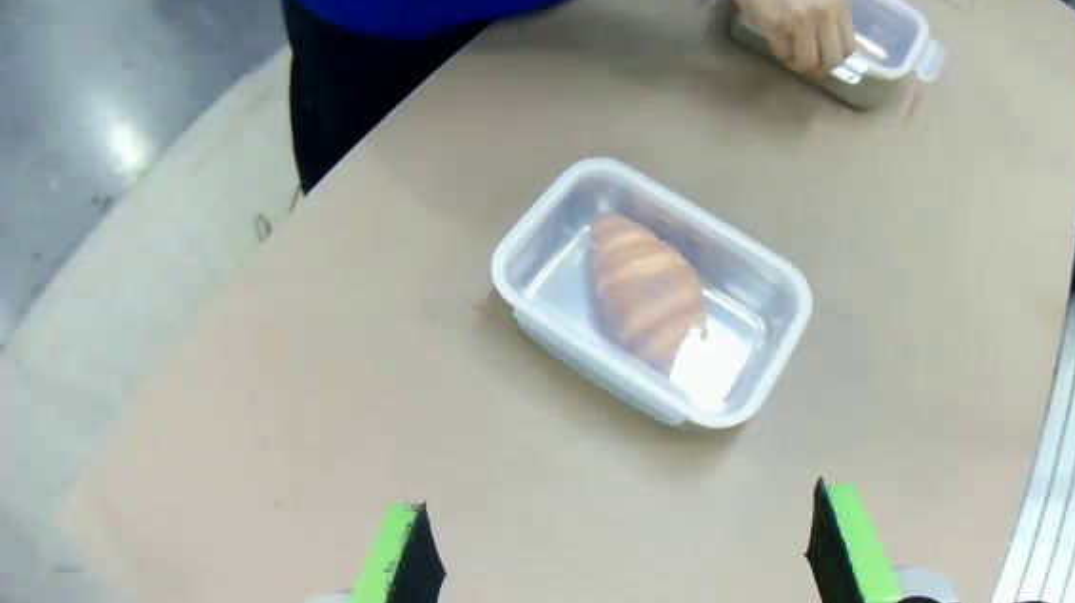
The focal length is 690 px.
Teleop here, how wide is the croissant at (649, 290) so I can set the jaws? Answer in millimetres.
95 mm.
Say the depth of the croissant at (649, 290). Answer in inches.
17.8 in.
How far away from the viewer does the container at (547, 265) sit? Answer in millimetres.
495 mm.
